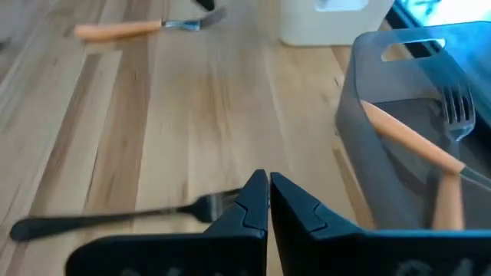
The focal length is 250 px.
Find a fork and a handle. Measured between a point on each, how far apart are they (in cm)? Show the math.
Fork: pixel (34, 227), depth ≈ 19.8 cm
Handle: pixel (93, 33), depth ≈ 32.6 cm
Gap across the image ≈ 21.3 cm
Depth gap = 32.6 - 19.8 = 12.8 cm
Straight-line distance = √(gap across the image² + depth gap²) = √(21.3² + 12.8²) = 24.9 cm
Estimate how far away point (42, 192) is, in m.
0.215
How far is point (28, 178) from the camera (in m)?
0.222
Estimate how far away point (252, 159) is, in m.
0.232
